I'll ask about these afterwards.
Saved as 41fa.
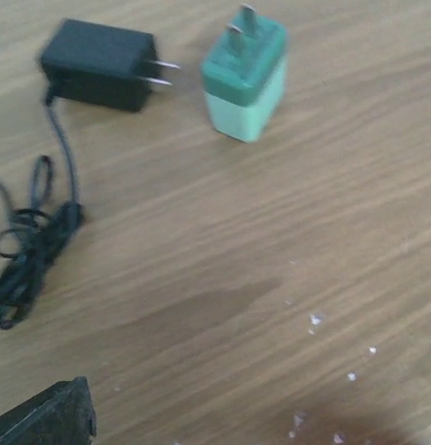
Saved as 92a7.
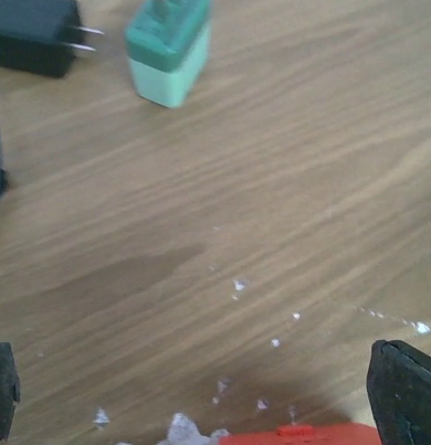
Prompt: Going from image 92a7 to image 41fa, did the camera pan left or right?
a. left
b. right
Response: a.

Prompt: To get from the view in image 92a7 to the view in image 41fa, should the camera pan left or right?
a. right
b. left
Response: b.

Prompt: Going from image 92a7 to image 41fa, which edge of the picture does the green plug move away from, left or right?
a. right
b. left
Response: b.

